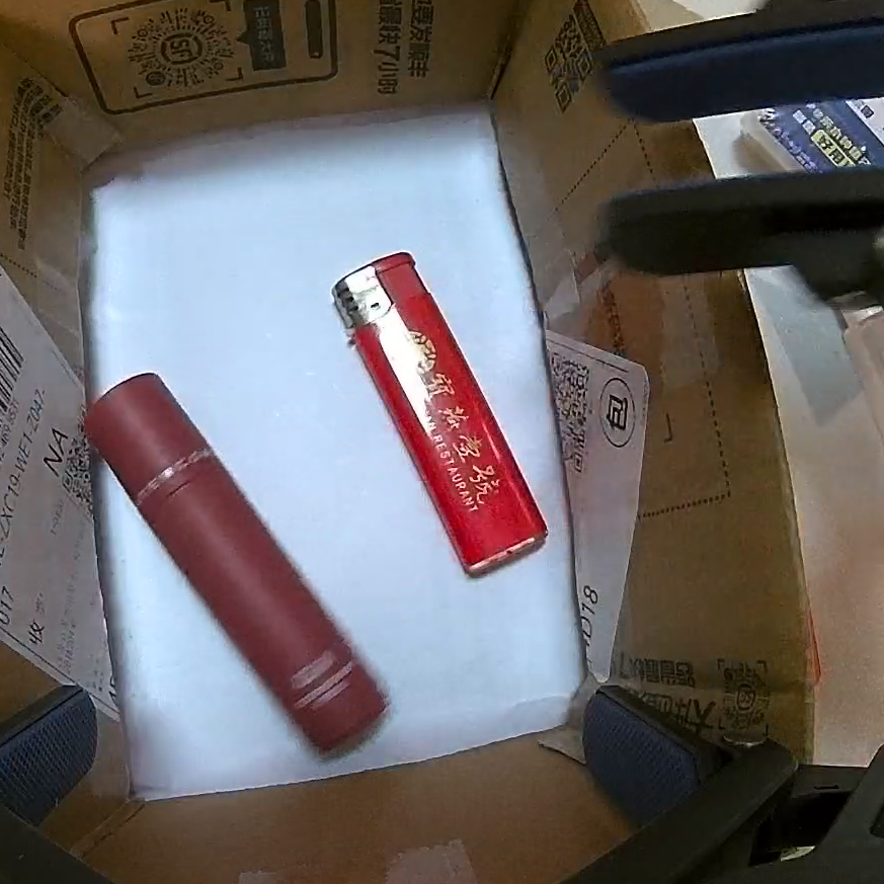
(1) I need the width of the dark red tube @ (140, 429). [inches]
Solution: Approx. 1.0 in
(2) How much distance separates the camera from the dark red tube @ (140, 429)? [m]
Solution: Approx. 0.183 m
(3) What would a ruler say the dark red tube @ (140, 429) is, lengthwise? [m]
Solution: Approx. 0.110 m
